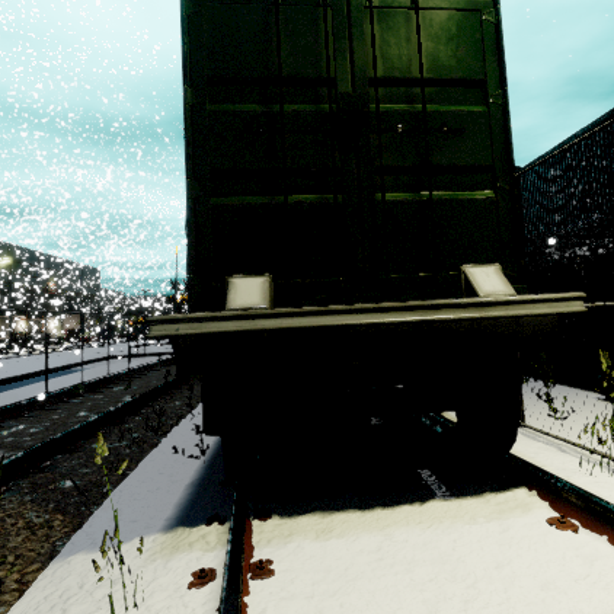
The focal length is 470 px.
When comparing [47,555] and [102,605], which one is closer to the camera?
[102,605]

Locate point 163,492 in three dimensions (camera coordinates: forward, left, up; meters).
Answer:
(4.08, 1.16, -1.52)

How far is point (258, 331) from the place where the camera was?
9.69ft

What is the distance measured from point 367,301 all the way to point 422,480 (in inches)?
61.1

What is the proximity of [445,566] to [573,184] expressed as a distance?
1439 centimetres

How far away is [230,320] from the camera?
9.73 ft

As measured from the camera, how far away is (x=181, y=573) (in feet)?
8.78

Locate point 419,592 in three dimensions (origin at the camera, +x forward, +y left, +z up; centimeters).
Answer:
(226, -55, -135)

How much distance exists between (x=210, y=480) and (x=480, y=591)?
2.50 metres

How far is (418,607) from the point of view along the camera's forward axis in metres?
2.18

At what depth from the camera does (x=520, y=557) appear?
2.47 metres

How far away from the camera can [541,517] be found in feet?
9.48

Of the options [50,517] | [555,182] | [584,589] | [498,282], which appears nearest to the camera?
[584,589]

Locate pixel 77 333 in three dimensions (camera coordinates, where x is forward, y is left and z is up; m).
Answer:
(71.74, 33.12, -3.55)

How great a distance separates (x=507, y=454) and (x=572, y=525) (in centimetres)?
94

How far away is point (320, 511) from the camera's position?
10.9ft

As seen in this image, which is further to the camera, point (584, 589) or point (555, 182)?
point (555, 182)

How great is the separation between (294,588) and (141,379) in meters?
12.5

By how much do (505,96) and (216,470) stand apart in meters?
4.07

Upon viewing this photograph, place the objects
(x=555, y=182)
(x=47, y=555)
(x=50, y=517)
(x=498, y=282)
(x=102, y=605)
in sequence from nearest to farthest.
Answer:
(x=102, y=605) → (x=498, y=282) → (x=47, y=555) → (x=50, y=517) → (x=555, y=182)

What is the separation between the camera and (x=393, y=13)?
356 cm

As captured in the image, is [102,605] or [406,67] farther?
[406,67]

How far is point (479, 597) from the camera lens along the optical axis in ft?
7.18
